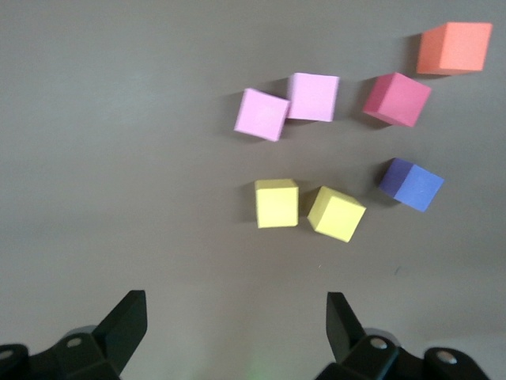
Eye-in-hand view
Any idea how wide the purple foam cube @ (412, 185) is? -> Somewhere near 0.081 m.
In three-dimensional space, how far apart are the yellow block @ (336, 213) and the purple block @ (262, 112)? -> Roughly 0.192 m in a straight line.
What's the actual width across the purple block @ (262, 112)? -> 0.067 m, roughly.
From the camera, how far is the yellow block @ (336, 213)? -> It's roughly 0.482 m from the lens.
